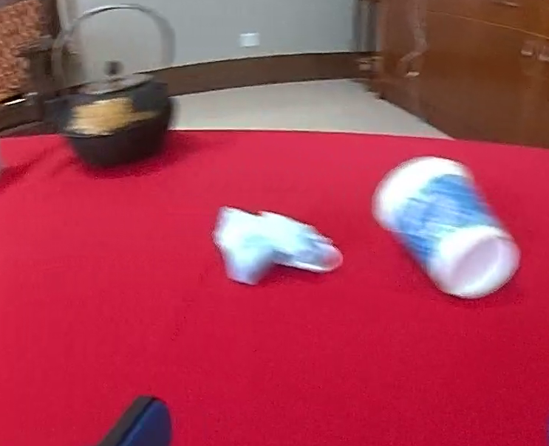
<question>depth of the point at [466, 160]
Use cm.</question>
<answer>49.5 centimeters</answer>
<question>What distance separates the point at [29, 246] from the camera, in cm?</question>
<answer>38.8 centimeters</answer>
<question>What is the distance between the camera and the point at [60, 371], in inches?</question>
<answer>9.9 inches</answer>
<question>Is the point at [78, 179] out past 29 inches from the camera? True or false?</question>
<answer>false</answer>
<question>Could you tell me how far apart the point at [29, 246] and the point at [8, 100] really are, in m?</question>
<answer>1.946 meters</answer>
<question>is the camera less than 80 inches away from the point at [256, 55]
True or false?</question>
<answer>false</answer>
